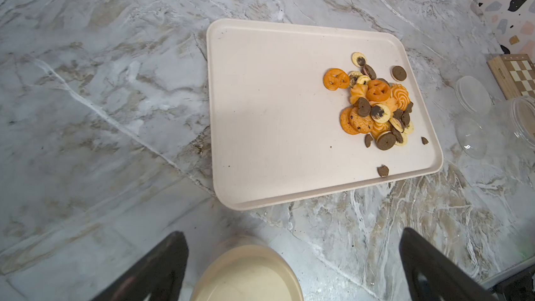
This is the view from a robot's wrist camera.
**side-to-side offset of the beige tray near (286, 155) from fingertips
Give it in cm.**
Left by 1.1 cm

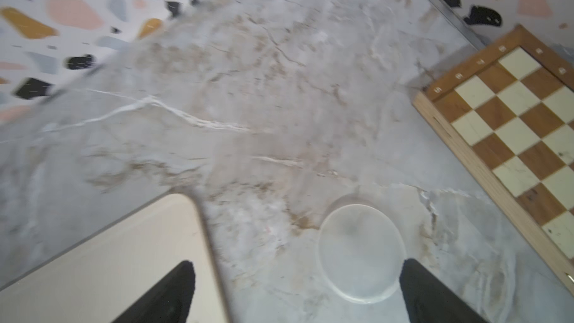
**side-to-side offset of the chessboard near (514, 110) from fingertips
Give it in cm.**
Right by 19.9 cm

